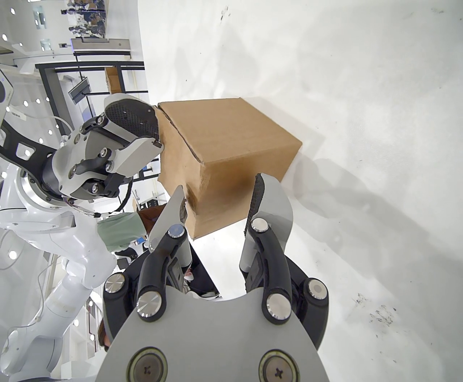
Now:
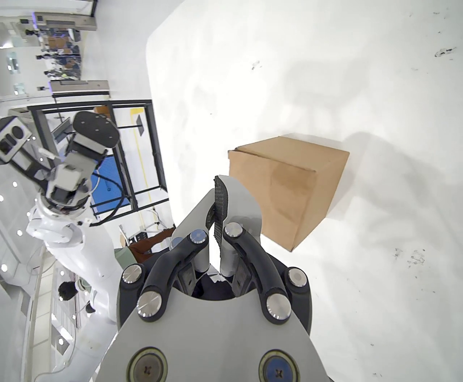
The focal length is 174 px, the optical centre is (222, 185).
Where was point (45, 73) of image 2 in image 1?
[70, 29]
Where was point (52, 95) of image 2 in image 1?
[74, 53]
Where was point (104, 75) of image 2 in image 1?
[126, 34]
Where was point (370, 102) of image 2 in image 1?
[358, 68]
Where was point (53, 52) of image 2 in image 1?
[78, 7]
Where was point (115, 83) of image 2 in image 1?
[135, 42]
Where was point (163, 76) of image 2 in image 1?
[150, 32]
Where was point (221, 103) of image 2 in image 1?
[194, 66]
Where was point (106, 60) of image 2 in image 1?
[129, 17]
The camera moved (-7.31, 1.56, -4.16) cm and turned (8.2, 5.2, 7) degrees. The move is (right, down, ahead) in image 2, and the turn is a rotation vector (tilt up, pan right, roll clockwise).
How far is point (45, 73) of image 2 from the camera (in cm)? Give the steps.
Same point in image 1: (70, 29)
Lens distortion: too large to triangulate
Estimated depth ≈ 355.6 cm
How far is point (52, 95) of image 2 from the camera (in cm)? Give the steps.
Same point in image 1: (74, 53)
Lens distortion: too large to triangulate
Estimated depth ≈ 264.6 cm
